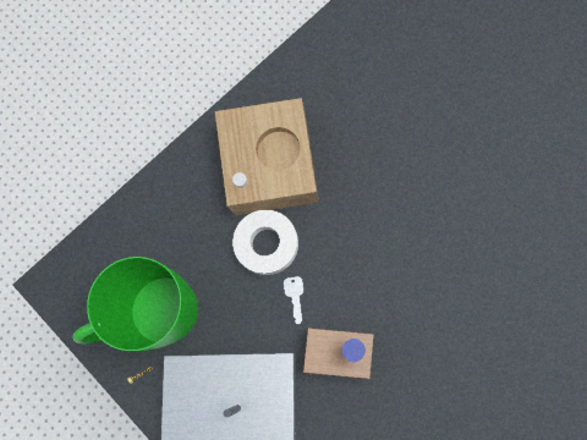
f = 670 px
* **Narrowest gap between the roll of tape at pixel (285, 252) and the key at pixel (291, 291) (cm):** 1.0
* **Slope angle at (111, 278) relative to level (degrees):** 88
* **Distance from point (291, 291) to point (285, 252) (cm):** 4.3
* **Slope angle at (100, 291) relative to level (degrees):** 88
